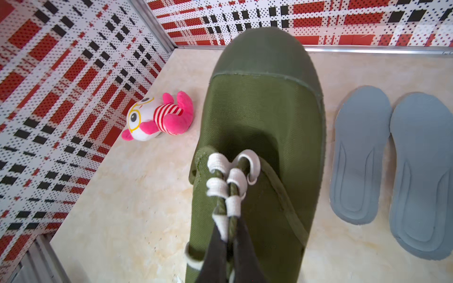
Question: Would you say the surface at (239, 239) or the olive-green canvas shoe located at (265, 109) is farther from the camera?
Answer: The olive-green canvas shoe located at (265, 109)

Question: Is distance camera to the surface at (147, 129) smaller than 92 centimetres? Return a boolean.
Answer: True

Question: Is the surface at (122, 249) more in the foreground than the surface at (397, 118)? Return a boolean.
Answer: False

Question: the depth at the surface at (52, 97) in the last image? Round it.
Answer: 43 centimetres

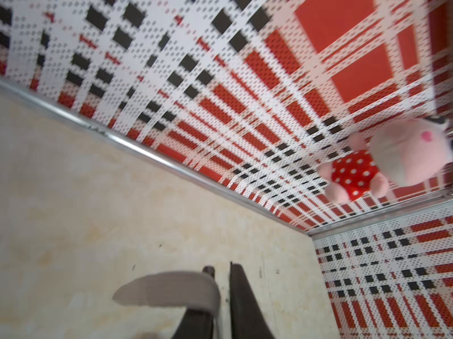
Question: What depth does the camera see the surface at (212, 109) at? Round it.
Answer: 33 centimetres

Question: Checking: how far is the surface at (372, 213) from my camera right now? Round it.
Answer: 69 centimetres

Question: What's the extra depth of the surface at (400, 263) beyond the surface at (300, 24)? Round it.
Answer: 38 centimetres

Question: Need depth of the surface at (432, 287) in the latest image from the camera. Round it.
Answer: 55 centimetres

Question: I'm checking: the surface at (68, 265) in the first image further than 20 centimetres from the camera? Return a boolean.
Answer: True

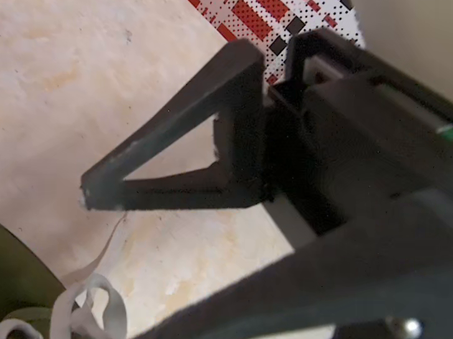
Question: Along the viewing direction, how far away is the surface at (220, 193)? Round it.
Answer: 18 centimetres

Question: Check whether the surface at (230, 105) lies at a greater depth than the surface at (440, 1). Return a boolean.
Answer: True

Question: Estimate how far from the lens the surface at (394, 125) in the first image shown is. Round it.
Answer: 28 centimetres

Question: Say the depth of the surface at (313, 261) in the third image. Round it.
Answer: 11 centimetres

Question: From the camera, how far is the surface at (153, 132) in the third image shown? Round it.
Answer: 15 centimetres

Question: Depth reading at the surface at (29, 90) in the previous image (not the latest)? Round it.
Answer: 26 centimetres

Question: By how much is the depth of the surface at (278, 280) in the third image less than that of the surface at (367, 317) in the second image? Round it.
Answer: 51 centimetres

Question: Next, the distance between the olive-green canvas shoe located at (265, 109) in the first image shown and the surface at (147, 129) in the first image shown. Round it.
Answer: 35 centimetres

